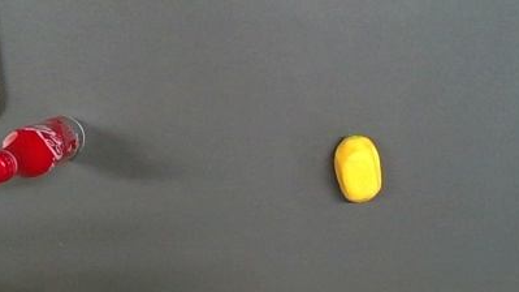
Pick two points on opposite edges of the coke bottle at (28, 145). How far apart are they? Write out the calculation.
Physical size ≈ 5.0 cm
Edge pixels: (23, 128), (38, 175)
Apparent size = √((38 - 23)² + (175 - 128)²) = 49 px
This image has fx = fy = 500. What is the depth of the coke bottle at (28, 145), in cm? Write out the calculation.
Depth = focal length · physical size / apparent size = 500 · 5.0 / 49 = 51.0 cm
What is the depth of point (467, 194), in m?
0.630
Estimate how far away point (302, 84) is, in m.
0.602
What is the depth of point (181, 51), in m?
0.593
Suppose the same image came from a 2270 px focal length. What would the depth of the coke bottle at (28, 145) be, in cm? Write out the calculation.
Depth = focal length · physical size / apparent size = 2270 · 5.0 / 49 = 231.6 cm
